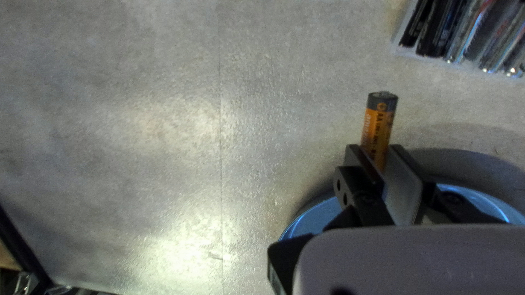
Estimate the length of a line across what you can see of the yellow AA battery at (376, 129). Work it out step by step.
Physical size ≈ 1.3 cm
Edges: (363, 127), (390, 132)
Apparent size = √((390 − 363)² + (132 − 127)²) = 27 px
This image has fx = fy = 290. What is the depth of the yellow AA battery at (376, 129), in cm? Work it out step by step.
Depth = focal length × physical size / apparent size = 290 × 1.3 / 27 = 14.0 cm
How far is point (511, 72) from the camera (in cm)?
16.8
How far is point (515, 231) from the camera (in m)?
0.08
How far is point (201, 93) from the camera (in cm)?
23.9
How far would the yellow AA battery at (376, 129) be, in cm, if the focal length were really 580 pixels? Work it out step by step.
Depth = focal length × physical size / apparent size = 580 × 1.3 / 27 = 27.9 cm
